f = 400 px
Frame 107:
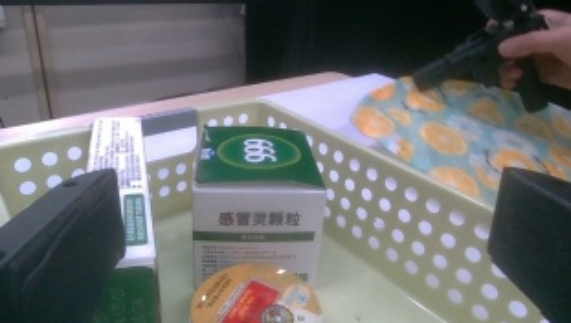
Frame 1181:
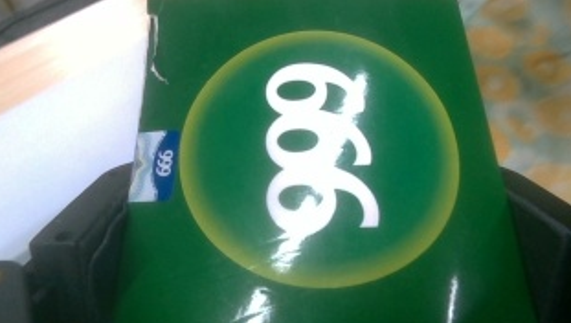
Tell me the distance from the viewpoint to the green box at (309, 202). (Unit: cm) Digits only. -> 6.6
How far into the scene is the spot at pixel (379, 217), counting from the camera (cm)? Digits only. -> 6.6
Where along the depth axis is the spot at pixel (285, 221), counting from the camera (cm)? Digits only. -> 6.5
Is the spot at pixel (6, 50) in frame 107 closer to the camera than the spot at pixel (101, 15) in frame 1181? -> no
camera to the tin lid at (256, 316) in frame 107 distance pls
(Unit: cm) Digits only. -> 20.9
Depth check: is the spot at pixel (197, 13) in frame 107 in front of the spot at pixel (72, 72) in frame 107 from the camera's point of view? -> no
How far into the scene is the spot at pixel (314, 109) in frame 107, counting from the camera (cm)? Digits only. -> 58.0
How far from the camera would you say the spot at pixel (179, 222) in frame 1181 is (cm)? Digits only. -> 6.6
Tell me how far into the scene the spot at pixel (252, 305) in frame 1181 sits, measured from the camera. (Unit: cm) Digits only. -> 6.1
